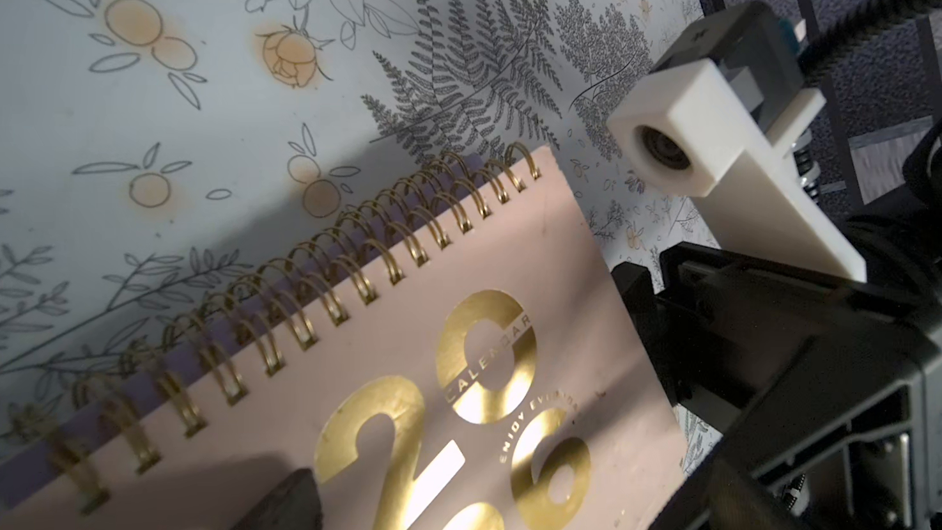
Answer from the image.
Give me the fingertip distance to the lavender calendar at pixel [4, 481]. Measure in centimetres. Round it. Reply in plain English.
The lavender calendar at pixel [4, 481] sits 9 cm from the gripper's fingertips.
